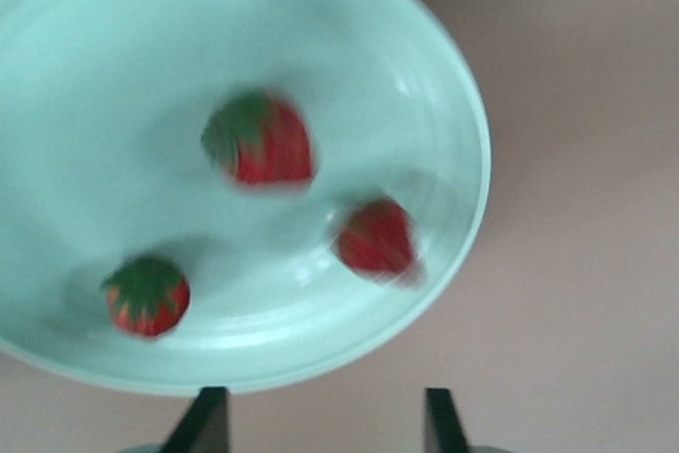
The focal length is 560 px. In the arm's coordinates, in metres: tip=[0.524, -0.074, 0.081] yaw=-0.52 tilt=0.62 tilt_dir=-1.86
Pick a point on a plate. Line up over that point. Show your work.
Plate: pixel (10, 54)
Going straight down, the gripper lands at: (300, 232)
Offset right in the picture ~ -0.076 m
Offset up in the picture ~ 0.085 m
Picture right, in the arm's axes = (cos(yaw), sin(yaw)) = (cos(-0.52), sin(-0.52)) = (0.868, -0.497)
Picture up, in the arm's axes = (-sin(yaw), cos(yaw)) = (0.497, 0.868)
Move = offset right * picture right + offset up * picture up = -0.076 * (0.868, -0.497) + 0.085 * (0.497, 0.868) = (-0.024, 0.112) m
Goal = tip + move = (0.524, -0.074) + (-0.024, 0.112) = (0.500, 0.038) m
Distance to move = sqrt((-0.024)**2 + 0.112**2) = 0.115 m
Lined up to begin with (within 0.02 m)? 0.115 >= 0.02, so no
